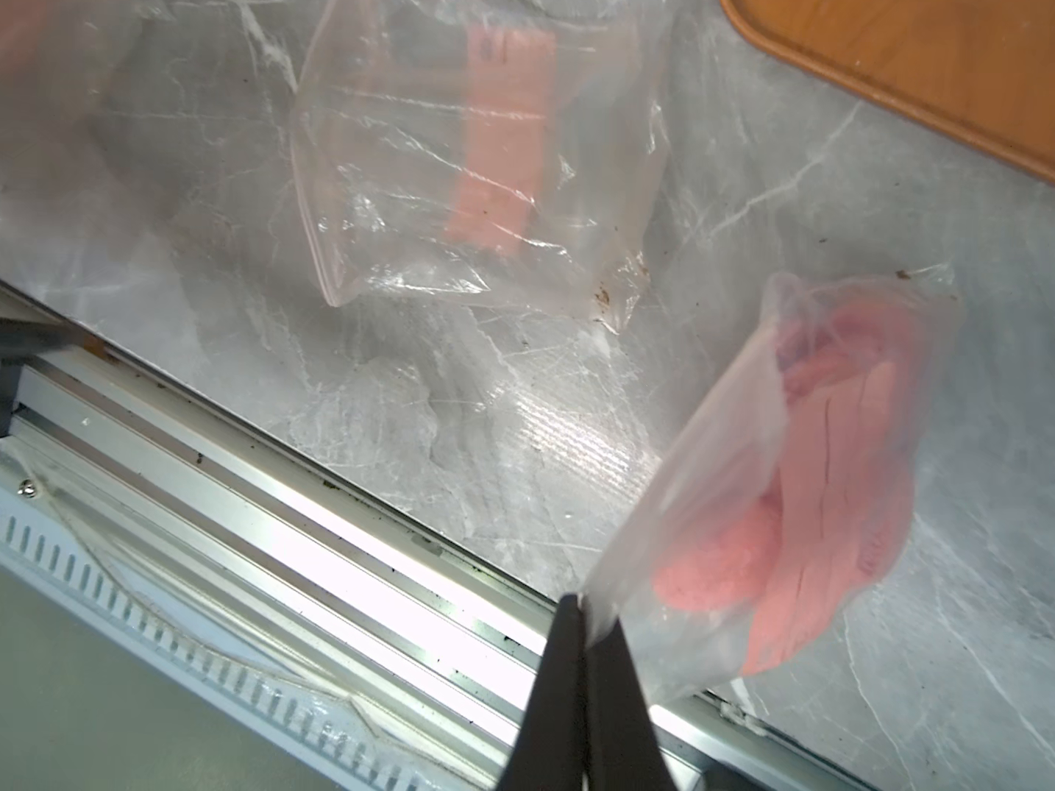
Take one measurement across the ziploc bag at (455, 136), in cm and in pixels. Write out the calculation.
Physical span: about 17.1 cm
Edge pixels: (291, 130), (668, 145)
Apparent span = sqrt((668 - 291)^2 + (145 - 130)^2) = 377 px
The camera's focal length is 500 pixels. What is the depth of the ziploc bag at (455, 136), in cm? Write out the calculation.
Distance = focal length * physical span / apparent span = 500 * 17.1 / 377 = 22.7 cm
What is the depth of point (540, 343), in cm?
21.8
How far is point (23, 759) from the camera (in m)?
0.308
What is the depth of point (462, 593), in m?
0.242
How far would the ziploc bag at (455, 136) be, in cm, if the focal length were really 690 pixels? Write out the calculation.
Distance = focal length * physical span / apparent span = 690 * 17.1 / 377 = 31.3 cm
